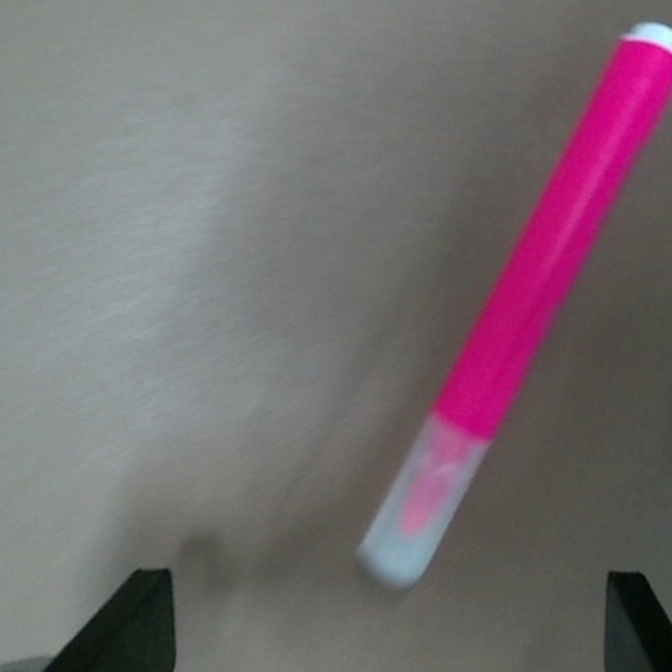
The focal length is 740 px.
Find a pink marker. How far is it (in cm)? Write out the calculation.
Location: (644, 70)
Opposite edges: (382, 580), (667, 27)
Size in pixels = sqrt((667 - 382)**2 + (580 - 27)**2) = 622 px
Actual size ~ 13.5 cm
Depth = focal length * actual size / size in pixels = 740 * 13.5 / 622 = 16.1 cm
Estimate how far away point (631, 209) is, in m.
0.165
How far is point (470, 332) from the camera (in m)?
0.164
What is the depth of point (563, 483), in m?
0.171
